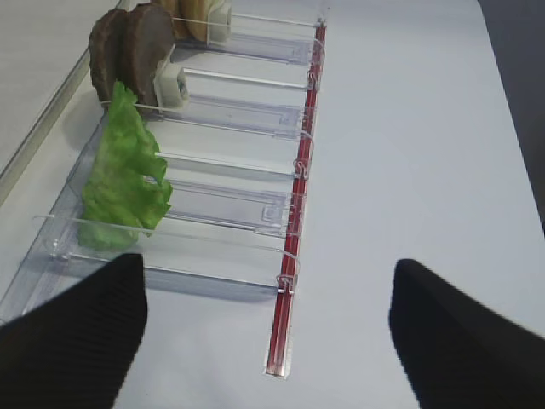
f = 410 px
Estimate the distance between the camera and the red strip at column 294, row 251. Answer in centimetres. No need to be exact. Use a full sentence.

The red strip at column 294, row 251 sits 32 centimeters from the camera.

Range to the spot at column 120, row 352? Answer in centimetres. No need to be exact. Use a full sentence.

The spot at column 120, row 352 sits 10 centimeters from the camera.

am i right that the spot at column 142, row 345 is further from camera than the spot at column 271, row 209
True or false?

False

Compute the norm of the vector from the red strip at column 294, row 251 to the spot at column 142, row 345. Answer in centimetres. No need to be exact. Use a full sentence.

The distance of the red strip at column 294, row 251 from the spot at column 142, row 345 is about 12 centimeters.

